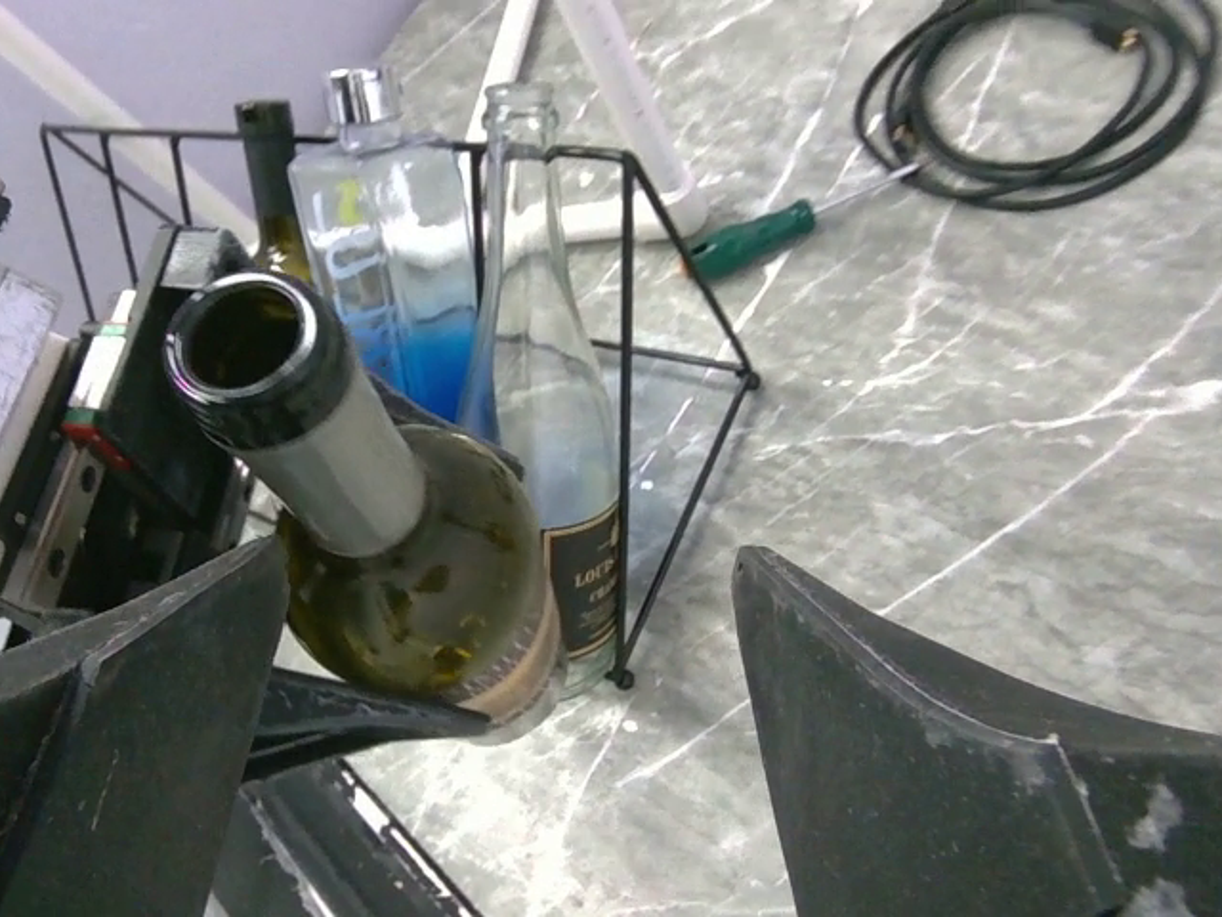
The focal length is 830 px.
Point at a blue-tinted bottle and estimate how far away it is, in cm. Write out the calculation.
Pixel: (384, 230)
Endpoints: (311, 264), (469, 228)
Size in the image = sqrt((469 - 311)^2 + (264 - 228)^2) = 162 px
Real size ≈ 7.7 cm
Distance = focal length * real size / size in the image = 830 * 7.7 / 162 = 39.5 cm
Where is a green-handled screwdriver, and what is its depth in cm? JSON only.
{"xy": [747, 237], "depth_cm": 52.1}
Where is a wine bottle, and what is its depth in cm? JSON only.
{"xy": [426, 562], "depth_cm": 19.6}
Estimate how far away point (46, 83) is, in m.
0.552
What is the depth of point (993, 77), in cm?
50.9
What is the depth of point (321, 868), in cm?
51.0
